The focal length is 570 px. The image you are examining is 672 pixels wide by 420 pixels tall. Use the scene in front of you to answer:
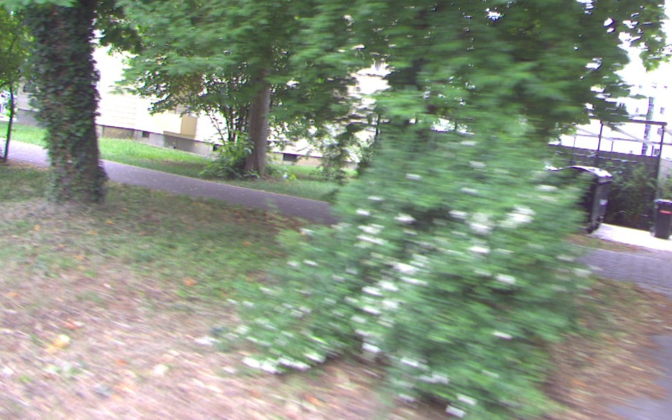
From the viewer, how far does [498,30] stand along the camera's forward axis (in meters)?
4.13

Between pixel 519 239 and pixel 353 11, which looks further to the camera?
pixel 353 11

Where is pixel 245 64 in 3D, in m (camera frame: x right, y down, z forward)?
(-0.82, -1.30, 5.40)

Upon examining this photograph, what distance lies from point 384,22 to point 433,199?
46.6 inches

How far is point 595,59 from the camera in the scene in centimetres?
476

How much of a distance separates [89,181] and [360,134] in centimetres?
346

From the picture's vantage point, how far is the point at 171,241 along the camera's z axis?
6.74 meters

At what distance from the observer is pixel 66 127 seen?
23.0ft

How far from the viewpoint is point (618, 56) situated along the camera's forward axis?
14.8 ft

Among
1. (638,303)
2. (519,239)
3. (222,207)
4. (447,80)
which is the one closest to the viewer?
(519,239)

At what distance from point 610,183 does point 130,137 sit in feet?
81.1

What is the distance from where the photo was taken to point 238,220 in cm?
921

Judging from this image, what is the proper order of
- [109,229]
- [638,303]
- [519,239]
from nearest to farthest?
[519,239], [638,303], [109,229]

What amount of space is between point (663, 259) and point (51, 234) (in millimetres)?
9291

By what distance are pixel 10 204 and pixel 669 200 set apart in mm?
14736

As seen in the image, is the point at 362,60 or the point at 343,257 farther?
the point at 343,257

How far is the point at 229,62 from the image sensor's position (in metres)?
5.18

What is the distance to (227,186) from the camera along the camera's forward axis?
1392 centimetres

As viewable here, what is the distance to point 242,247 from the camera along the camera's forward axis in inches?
269

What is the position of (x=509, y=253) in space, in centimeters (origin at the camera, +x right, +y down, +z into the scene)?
(87, 21, 280)

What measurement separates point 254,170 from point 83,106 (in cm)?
881

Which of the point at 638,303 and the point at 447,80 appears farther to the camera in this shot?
the point at 638,303

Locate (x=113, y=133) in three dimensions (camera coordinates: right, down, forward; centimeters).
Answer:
(-1107, -378, 3060)
